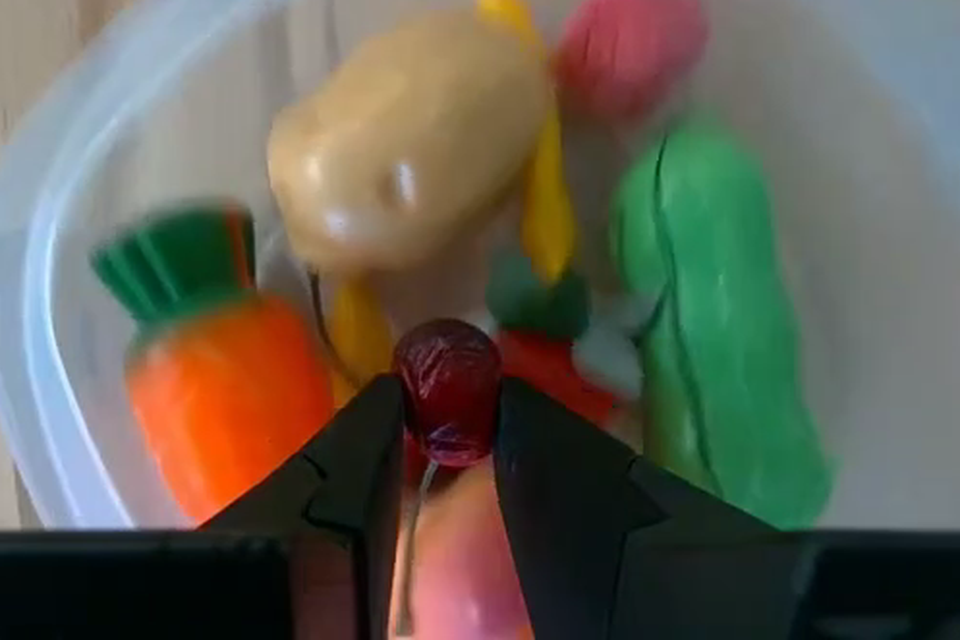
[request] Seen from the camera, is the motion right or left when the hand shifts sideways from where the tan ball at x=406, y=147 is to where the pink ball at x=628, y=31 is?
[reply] right
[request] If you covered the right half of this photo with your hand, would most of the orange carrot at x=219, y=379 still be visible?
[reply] yes
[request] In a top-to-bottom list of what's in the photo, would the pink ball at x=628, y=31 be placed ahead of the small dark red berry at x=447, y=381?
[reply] yes
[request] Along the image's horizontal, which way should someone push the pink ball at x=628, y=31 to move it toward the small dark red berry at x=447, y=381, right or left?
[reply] left
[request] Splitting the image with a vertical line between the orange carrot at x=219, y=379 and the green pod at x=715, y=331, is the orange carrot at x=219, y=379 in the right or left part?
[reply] left
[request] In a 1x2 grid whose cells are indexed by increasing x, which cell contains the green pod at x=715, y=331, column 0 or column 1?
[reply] column 1
